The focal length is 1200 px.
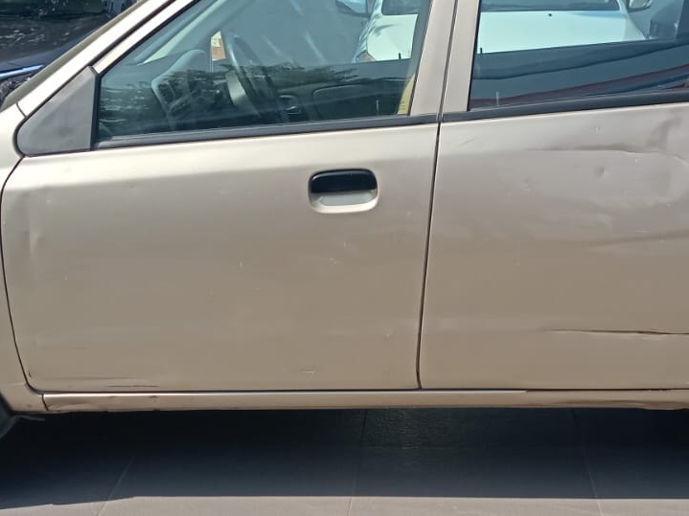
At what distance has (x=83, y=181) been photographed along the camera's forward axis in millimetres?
3524

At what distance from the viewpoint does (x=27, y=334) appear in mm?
3668

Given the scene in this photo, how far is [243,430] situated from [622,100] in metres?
1.95

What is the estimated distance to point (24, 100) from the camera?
3.65m

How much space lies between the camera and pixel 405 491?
13.2 feet

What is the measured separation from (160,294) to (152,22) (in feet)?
2.65

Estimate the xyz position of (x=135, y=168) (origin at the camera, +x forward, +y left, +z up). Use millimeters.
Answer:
(3514, 605, 263)

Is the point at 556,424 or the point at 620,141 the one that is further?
the point at 556,424

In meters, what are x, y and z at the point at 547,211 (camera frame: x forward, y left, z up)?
(3.40, -0.58, 0.13)

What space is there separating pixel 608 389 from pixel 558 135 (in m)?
0.79

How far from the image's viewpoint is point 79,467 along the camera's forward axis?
429 cm

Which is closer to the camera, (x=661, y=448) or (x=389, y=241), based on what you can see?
(x=389, y=241)

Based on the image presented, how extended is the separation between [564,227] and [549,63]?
512 mm

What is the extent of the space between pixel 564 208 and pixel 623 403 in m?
0.67

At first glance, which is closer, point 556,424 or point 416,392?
point 416,392

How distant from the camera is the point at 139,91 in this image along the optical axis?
142 inches

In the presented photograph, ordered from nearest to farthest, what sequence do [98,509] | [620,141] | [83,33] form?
[620,141] < [98,509] < [83,33]

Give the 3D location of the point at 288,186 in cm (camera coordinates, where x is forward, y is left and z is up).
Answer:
(344, 16, 21)

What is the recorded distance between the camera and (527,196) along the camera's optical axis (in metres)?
3.39

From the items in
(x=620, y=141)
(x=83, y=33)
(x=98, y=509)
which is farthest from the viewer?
(x=83, y=33)

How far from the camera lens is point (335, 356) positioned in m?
3.61

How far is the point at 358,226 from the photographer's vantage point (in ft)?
11.3

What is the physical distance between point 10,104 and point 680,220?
2036 mm
